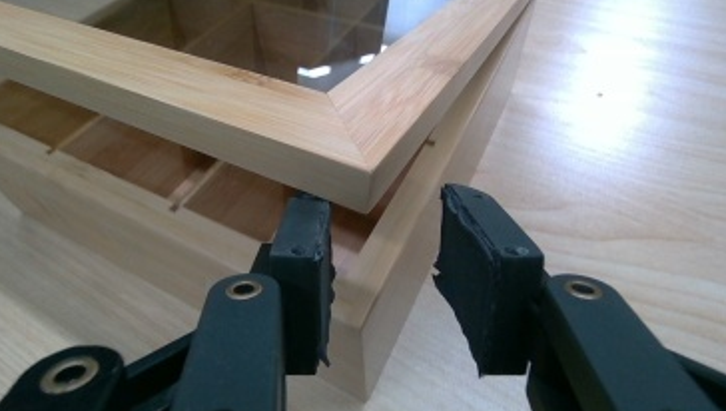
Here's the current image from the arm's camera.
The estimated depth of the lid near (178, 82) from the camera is 10.3 centimeters.
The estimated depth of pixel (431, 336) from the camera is 19.8 centimeters.
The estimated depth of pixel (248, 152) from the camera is 9.4 centimeters.
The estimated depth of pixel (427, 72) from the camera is 13.0 centimeters.
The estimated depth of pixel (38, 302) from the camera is 21.4 centimeters.
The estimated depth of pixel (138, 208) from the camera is 15.3 centimeters.
